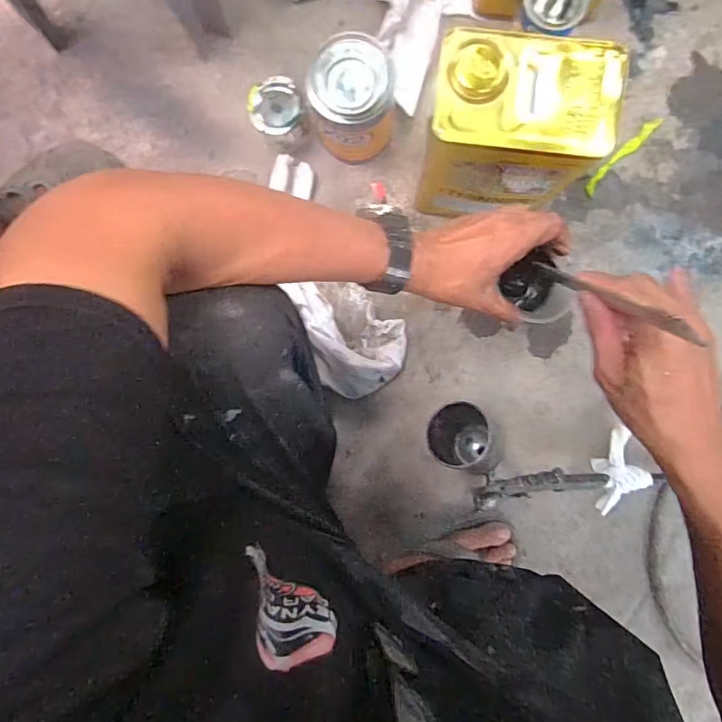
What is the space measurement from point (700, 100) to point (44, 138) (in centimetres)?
92.8

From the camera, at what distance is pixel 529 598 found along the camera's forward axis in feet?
1.453

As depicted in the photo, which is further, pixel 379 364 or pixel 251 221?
pixel 379 364

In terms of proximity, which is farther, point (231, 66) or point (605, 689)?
point (231, 66)

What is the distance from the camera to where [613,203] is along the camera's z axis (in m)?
0.674

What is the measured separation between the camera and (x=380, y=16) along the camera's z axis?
676 mm

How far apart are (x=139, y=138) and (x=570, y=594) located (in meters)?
0.772

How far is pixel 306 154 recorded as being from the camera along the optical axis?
2.228 ft

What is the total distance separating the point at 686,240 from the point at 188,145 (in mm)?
715

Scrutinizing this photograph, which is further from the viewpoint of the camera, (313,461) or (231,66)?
(231,66)

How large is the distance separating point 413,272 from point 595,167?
0.435 meters

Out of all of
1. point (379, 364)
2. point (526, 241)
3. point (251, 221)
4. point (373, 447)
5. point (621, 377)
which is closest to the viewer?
point (251, 221)

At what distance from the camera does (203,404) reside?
12.16 inches

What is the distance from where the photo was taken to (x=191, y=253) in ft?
0.898

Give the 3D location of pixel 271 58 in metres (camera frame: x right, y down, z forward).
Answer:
(-0.128, -0.432, 0.680)

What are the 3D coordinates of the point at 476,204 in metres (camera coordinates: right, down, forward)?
(0.135, -0.185, 0.565)

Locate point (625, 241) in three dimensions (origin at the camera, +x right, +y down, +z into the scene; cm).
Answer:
(37.4, -17.0, 68.1)

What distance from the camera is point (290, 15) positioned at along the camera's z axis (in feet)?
2.241

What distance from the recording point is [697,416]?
317 mm

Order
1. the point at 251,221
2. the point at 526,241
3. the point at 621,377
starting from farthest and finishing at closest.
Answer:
the point at 526,241, the point at 621,377, the point at 251,221

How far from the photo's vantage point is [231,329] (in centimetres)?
30.3

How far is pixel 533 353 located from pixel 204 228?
54.3cm

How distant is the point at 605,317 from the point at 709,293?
474 millimetres
